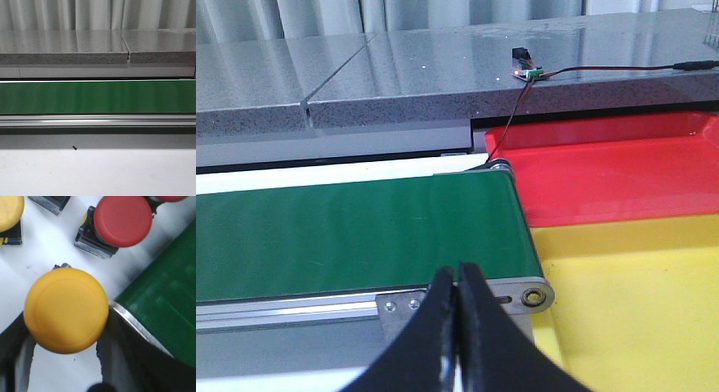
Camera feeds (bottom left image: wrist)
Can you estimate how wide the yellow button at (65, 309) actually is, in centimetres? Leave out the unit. 3.9
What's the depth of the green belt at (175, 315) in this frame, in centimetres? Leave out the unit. 15.1
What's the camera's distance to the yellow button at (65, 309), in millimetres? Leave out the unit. 100
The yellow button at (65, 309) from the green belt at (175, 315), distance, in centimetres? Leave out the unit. 9.0
